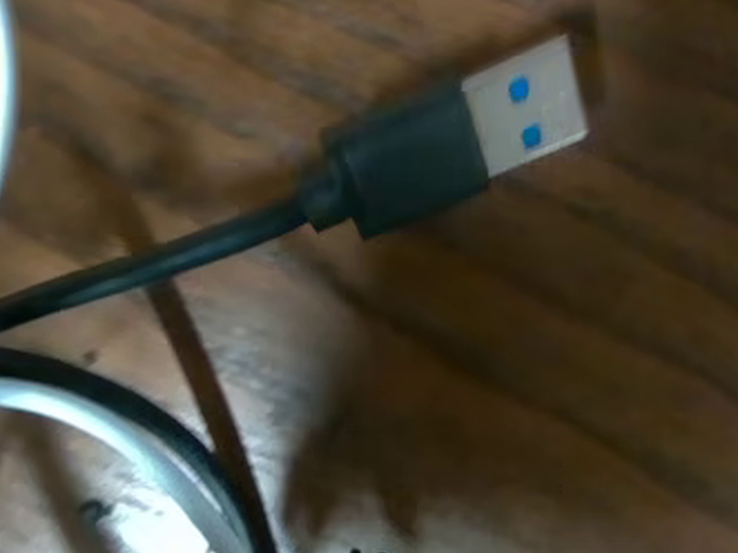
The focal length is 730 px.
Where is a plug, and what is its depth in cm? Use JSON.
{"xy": [420, 152], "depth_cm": 9.6}
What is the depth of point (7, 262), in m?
0.118
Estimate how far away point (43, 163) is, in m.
0.114
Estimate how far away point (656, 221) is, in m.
0.101
